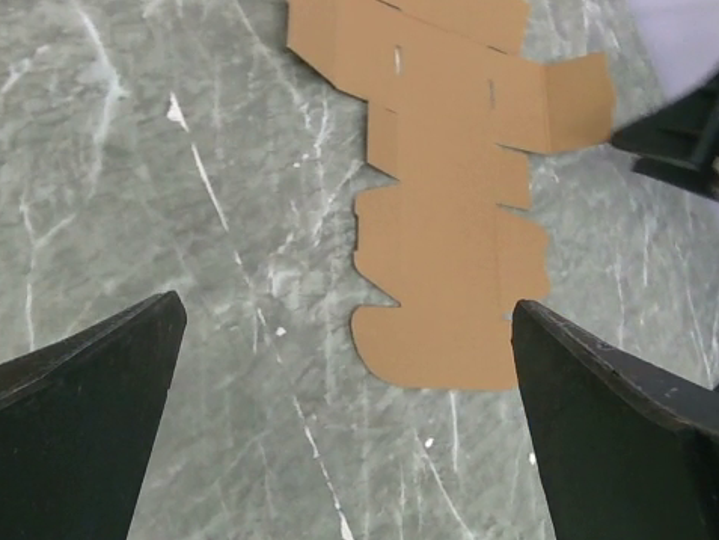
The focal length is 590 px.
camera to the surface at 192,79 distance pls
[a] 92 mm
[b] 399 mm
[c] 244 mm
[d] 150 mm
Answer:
b
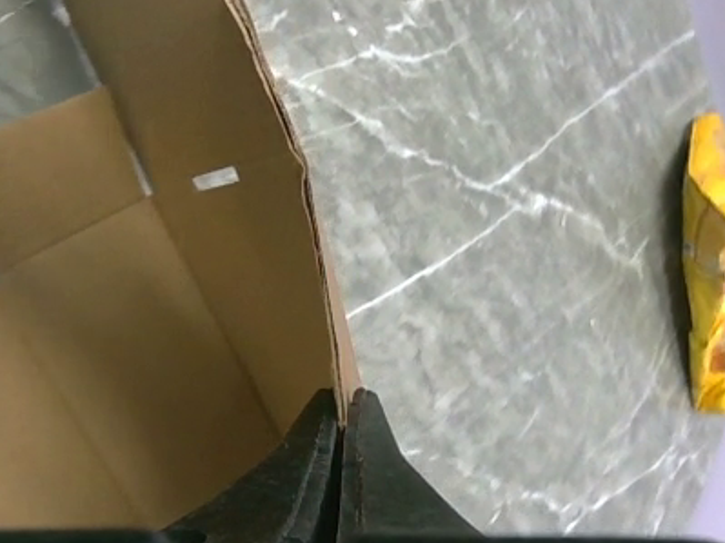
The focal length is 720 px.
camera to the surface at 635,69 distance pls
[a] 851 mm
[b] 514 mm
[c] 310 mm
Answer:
b
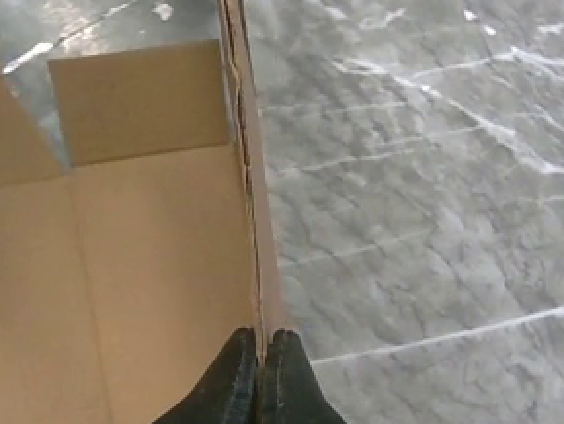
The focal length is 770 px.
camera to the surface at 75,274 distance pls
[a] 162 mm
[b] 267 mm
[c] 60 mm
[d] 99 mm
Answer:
b
